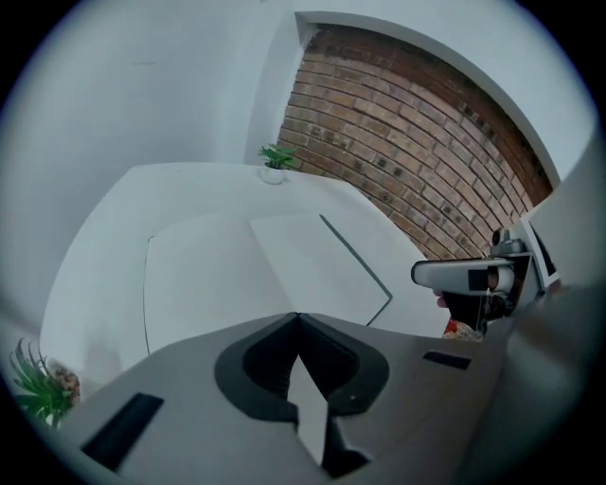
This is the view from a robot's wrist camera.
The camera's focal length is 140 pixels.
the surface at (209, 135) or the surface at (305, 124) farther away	the surface at (305, 124)
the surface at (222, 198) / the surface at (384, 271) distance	33.9 cm
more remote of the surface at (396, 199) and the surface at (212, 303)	the surface at (396, 199)
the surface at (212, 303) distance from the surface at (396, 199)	72.0 cm
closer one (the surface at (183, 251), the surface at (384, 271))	the surface at (183, 251)
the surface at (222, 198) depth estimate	24.3 cm
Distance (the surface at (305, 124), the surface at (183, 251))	70.6 cm
